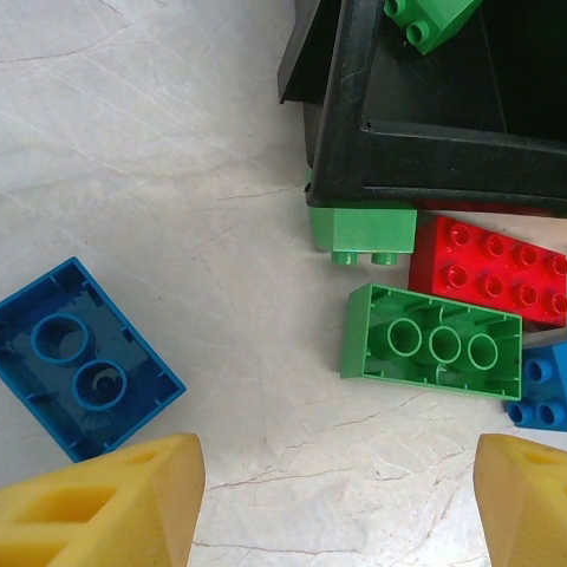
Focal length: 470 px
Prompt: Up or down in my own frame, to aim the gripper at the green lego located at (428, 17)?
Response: Up

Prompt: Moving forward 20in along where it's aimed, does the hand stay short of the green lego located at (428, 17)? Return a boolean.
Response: False

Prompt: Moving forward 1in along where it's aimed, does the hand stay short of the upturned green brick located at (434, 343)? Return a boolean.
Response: True

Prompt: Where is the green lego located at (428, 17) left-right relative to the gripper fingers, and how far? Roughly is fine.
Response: Right 0.04m

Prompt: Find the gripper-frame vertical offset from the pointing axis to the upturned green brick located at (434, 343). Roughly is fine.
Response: Down 0.02m

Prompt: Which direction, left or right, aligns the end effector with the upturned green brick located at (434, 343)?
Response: Right

